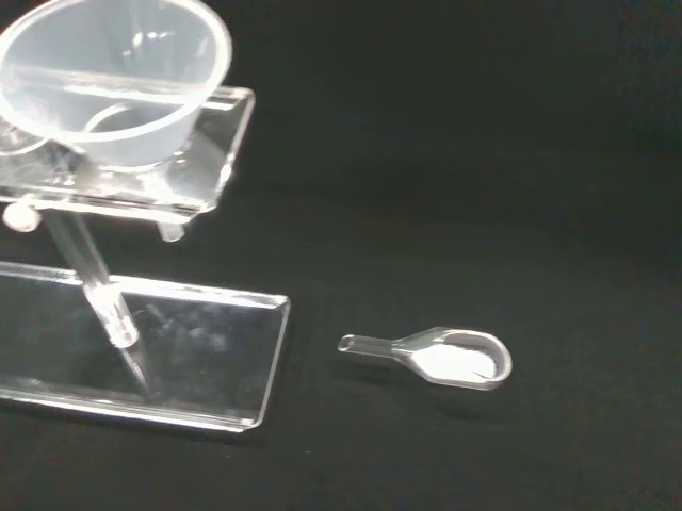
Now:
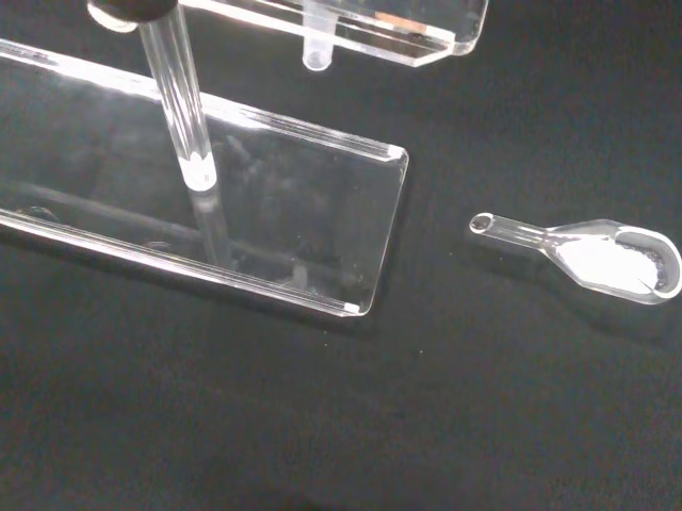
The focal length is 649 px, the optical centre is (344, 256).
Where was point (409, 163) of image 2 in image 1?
[291, 307]
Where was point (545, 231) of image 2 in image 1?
[395, 343]
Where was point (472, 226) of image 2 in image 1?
[340, 346]
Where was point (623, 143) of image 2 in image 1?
[460, 270]
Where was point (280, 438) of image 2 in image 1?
out of view
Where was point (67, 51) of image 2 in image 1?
[26, 259]
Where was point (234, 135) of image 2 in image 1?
[152, 303]
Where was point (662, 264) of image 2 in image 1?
[493, 357]
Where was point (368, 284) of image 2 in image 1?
[259, 403]
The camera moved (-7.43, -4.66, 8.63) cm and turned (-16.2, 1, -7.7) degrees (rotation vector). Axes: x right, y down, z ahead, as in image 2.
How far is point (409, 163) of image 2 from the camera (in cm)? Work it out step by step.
Same point in image 1: (291, 307)
Lens distortion: small
Without the rotation = (291, 307) rotated by (16.2, -1, 7.7) degrees = (284, 113)
Disparity in x = 284 - 409 = -125 px
Pixels from centre = 284 - 344 = -60 px
Depth = (focal length * move right - pixels from centre * move ahead) / disparity = (649 * (-7.43) - (-60) * 8.63) / (-125) = (-4822.07 - (-517.8)) / (-125) = -4304.27 / (-125) = 34.4 cm
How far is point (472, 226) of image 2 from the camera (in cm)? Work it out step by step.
Same point in image 1: (340, 346)
Lens distortion: small
Without the rotation = (340, 346) rotated by (16.2, -1, 7.7) degrees = (329, 160)
Disparity in x = 329 - 472 = -143 px
Pixels from centre = 329 - 344 = -15 px
Depth = (focal length * move right - pixels from centre * move ahead) / disparity = (649 * (-7.43) - (-15) * 8.63) / (-143) = (-4822.07 - (-129.45)) / (-143) = -4692.62 / (-143) = 32.8 cm
